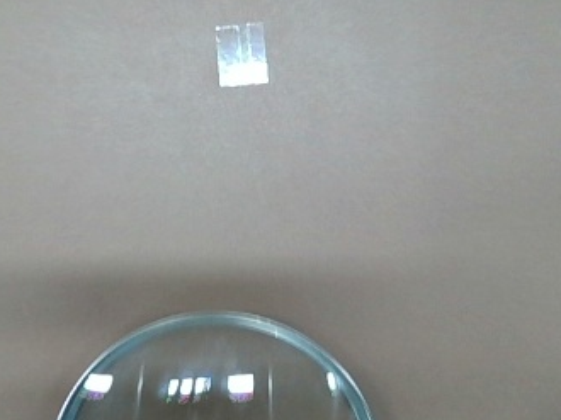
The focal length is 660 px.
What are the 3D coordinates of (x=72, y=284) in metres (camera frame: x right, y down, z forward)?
(-0.106, 0.038, 0.324)

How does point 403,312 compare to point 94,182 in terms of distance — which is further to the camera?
point 403,312

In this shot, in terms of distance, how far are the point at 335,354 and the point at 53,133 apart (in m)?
0.181

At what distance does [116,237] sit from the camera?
325 mm

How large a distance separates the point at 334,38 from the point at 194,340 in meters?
0.166

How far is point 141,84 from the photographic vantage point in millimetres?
321

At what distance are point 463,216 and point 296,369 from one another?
11.4cm

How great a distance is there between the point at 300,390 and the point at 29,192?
6.69 inches

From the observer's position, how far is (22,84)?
0.314 meters

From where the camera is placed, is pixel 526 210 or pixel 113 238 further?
pixel 526 210

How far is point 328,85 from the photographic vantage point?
0.332m

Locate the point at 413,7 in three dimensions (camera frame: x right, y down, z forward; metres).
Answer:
(0.064, -0.099, 0.334)

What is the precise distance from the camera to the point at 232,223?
331mm

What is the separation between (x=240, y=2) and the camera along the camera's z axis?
0.324 metres

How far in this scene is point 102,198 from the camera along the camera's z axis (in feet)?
1.059

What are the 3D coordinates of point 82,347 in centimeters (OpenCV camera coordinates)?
(-10.1, 7.1, 32.7)

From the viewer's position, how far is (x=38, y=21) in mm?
313

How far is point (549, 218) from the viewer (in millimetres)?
349

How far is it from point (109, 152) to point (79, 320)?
87 mm

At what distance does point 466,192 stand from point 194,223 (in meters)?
0.136
